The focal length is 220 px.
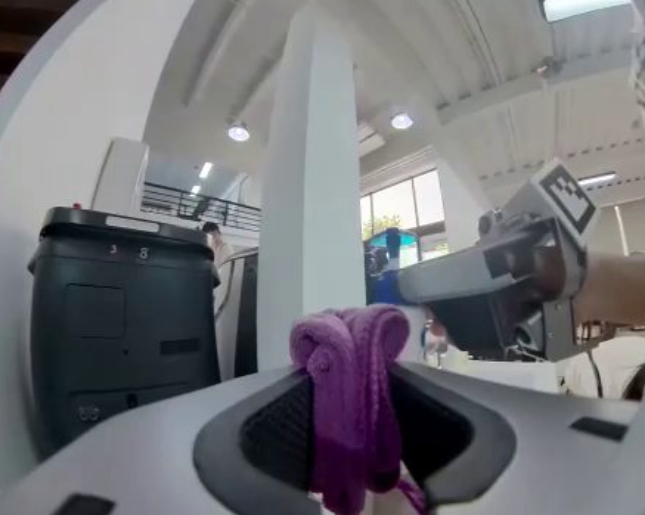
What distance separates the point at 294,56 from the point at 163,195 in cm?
547.8

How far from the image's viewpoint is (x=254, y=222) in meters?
6.297

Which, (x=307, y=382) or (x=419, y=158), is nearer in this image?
(x=307, y=382)

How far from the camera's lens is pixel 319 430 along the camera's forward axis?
8.1 cm

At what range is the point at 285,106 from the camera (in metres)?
0.676

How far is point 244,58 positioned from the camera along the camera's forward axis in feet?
11.652

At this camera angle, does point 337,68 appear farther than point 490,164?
No

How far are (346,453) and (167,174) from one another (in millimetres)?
6490

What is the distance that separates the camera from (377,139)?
17.540ft

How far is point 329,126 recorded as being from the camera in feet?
1.959

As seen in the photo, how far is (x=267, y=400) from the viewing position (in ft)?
0.213

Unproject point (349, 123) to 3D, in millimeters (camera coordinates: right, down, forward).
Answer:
(81, -441, 660)

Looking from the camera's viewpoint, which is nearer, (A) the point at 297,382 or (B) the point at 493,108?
(A) the point at 297,382

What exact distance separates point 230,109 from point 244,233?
10.646 feet

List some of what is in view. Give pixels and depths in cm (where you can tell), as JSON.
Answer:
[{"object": "cloth", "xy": [350, 387], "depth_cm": 7.8}, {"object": "dark bin", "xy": [111, 323]}]

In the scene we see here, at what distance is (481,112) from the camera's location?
152.4 cm

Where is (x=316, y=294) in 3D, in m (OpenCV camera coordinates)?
(-0.014, 0.082, 0.490)

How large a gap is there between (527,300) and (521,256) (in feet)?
0.149
